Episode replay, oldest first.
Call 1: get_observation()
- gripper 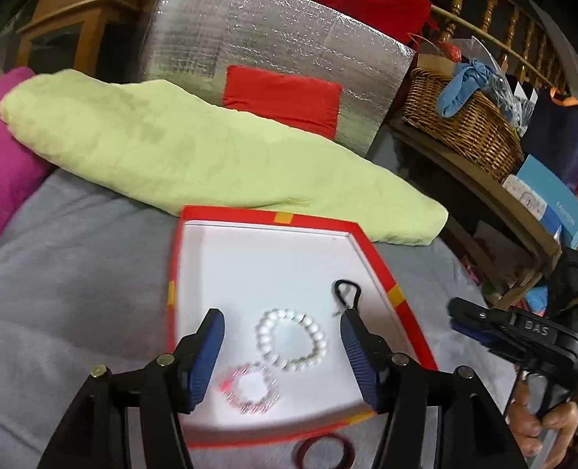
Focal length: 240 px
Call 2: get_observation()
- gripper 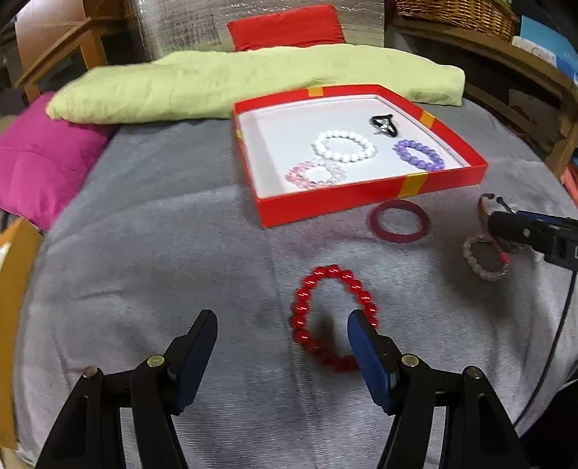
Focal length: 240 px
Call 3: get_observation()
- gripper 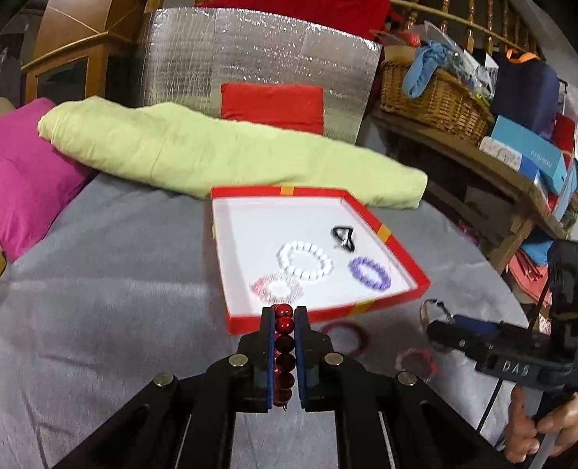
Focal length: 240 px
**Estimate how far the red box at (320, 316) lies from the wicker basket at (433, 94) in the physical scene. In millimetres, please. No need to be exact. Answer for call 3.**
roughly 806 mm

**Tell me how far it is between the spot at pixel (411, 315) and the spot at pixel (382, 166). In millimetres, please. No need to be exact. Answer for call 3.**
roughly 400 mm

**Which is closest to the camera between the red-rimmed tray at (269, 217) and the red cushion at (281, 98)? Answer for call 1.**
the red-rimmed tray

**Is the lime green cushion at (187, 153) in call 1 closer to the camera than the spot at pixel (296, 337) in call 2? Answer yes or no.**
no

